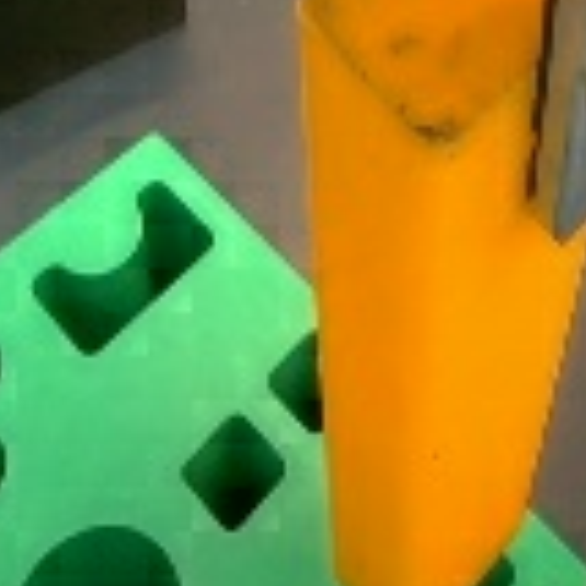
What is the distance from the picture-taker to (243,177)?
437 millimetres

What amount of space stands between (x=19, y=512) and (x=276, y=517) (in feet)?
0.272

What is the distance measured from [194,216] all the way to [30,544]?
4.60 inches

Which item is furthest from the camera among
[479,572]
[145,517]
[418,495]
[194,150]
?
[194,150]

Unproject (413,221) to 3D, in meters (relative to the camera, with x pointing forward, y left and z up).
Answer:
(0.129, -0.018, 0.008)

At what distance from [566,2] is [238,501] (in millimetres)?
251

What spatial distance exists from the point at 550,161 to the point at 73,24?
37.5cm

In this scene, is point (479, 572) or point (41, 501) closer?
point (479, 572)

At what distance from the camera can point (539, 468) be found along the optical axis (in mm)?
352

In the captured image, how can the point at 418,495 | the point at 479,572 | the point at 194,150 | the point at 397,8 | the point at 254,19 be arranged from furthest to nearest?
the point at 254,19 > the point at 194,150 > the point at 479,572 > the point at 418,495 > the point at 397,8

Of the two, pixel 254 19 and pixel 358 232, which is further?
pixel 254 19

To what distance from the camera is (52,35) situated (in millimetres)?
456

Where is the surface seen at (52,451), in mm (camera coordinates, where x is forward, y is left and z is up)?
(308, 80, -40)

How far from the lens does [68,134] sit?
1.488 ft

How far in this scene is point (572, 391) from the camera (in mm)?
369

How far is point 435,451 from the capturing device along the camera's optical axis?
6.75 inches

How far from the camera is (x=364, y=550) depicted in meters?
0.216

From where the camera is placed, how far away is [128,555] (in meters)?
0.304

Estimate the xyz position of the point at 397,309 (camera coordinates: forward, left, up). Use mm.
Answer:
(145, -18, -2)

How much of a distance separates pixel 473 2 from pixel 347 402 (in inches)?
2.93

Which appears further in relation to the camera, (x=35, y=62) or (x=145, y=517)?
(x=35, y=62)

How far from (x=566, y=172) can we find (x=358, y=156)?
0.032 m

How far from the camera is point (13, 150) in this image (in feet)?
1.474
